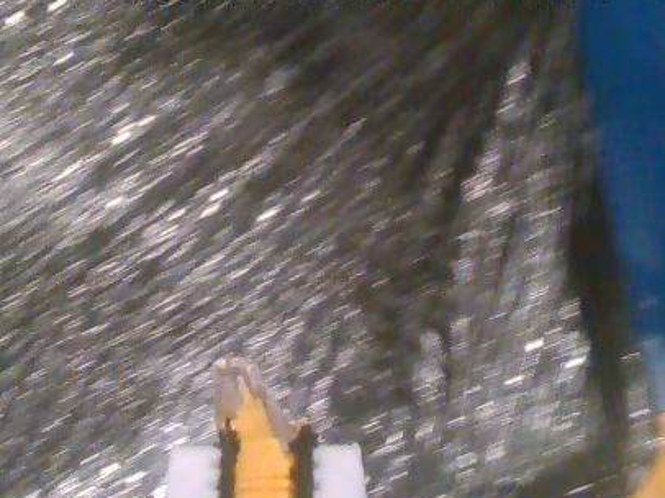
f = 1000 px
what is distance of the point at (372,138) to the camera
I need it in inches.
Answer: 13.1 in
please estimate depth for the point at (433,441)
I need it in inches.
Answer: 13.8 in
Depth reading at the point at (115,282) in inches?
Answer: 12.1 in
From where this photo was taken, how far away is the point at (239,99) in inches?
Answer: 12.5 in
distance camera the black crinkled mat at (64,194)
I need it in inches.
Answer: 11.8 in
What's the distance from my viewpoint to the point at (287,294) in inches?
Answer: 12.9 in
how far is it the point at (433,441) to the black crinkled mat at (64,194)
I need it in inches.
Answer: 6.0 in
